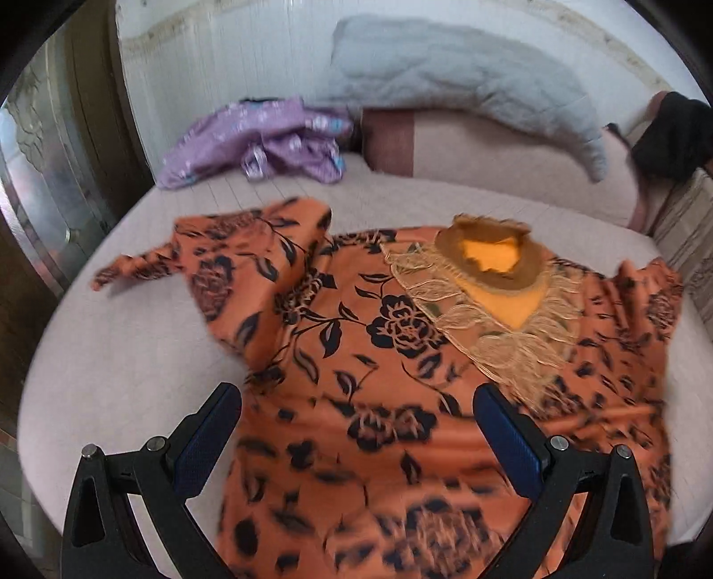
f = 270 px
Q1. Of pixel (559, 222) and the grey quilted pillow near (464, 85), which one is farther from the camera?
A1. pixel (559, 222)

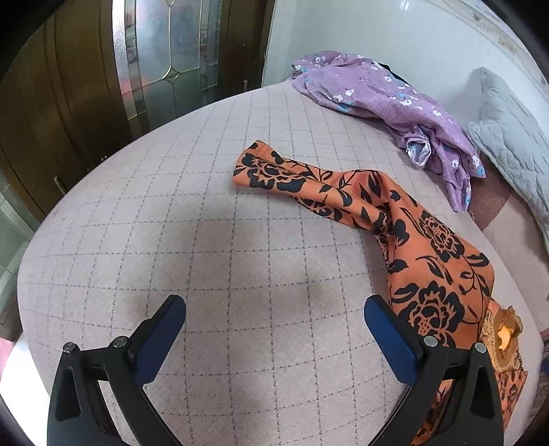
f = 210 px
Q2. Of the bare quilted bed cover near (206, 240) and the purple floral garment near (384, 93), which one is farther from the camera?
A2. the purple floral garment

